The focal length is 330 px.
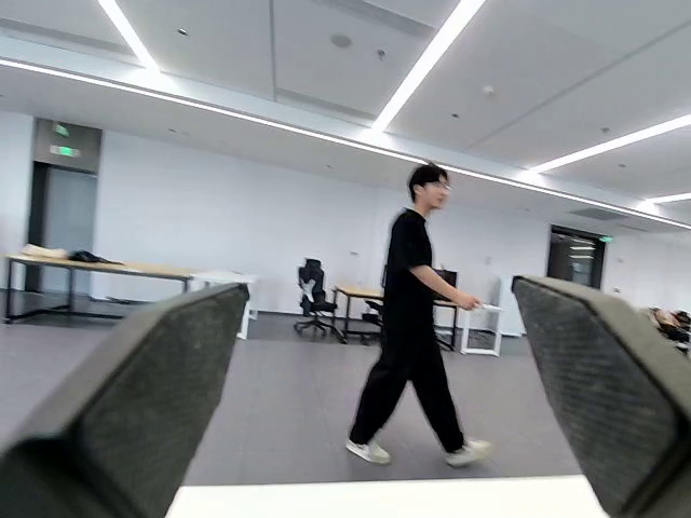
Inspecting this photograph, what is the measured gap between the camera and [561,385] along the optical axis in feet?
0.23

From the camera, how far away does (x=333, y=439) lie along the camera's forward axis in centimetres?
174.3

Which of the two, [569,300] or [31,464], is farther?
[569,300]

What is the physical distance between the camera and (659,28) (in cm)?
188.9

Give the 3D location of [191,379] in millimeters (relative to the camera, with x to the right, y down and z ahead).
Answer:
(-36, 22, 69)

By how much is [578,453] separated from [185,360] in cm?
8.4

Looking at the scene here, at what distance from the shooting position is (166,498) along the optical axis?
62 mm

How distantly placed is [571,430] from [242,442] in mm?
1837

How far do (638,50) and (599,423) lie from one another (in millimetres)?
3072

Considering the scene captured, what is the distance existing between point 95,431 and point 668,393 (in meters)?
0.09

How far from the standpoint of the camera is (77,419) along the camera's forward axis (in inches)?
1.81

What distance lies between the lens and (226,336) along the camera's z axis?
8.4 cm

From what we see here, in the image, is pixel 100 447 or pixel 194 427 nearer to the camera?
pixel 100 447

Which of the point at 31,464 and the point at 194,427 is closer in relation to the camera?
the point at 31,464

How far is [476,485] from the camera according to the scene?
1.693ft

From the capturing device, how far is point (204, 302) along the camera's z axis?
7.4cm

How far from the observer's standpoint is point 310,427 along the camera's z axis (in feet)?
5.95

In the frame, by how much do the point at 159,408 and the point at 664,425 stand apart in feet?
0.27

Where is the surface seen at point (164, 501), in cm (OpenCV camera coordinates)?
(-3.7, 4.2, 6.1)

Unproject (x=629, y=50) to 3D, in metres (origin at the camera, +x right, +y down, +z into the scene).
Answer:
(1.756, -1.482, 2.100)

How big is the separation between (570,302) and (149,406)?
0.08 m
